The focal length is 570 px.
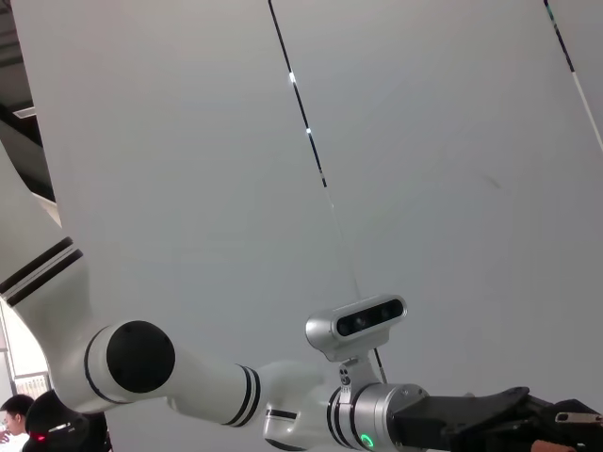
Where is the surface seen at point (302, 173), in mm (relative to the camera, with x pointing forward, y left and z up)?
(864, 8, 82)

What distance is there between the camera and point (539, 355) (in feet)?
2.641

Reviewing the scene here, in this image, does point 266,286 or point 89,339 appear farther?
point 266,286

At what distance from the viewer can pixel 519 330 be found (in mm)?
812

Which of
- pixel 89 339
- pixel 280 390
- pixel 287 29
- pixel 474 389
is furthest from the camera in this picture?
pixel 287 29

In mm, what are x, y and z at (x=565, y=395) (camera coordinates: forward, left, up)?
(795, -356, -232)

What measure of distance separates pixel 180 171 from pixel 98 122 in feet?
0.502

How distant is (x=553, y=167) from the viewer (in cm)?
83.9

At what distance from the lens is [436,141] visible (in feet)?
2.812

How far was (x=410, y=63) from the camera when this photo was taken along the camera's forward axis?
2.897 ft

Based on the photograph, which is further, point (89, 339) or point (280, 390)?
point (280, 390)

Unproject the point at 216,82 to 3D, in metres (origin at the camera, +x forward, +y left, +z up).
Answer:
(0.897, 0.144, 0.227)

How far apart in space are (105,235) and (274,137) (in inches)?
11.59

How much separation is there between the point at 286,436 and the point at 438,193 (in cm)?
44.7

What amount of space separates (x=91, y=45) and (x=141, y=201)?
273mm

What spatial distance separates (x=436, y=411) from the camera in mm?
425

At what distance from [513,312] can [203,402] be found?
19.54 inches

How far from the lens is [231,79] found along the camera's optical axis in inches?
35.28

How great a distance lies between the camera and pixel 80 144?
2.906ft

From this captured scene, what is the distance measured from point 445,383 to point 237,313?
311 millimetres

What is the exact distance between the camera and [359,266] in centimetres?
83.6

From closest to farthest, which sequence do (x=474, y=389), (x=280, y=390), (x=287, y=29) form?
(x=280, y=390)
(x=474, y=389)
(x=287, y=29)
